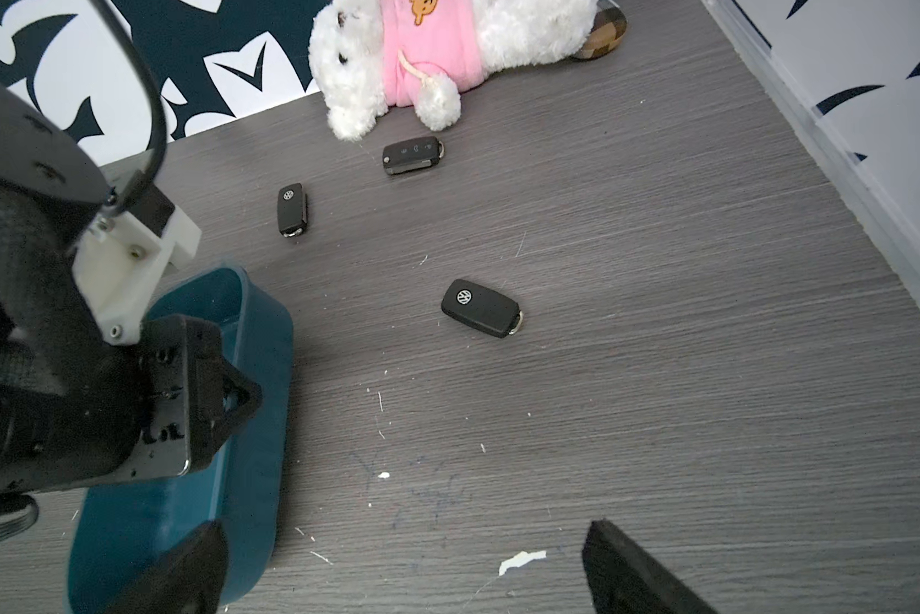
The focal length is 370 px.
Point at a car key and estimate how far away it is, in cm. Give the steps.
Position in the image: (474, 304)
Edge pixels: (446, 292), (520, 325)
Span in the image = sqrt((520 - 446)^2 + (325 - 292)^2) = 81 px
Physical span ≈ 6.9 cm
Distance = focal length * physical span / span in the image = 370 * 6.9 / 81 = 31.5 cm
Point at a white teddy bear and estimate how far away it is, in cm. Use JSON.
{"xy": [401, 49], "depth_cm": 39.8}
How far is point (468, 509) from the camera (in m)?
0.270
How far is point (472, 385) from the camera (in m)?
0.303
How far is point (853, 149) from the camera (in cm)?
29.3
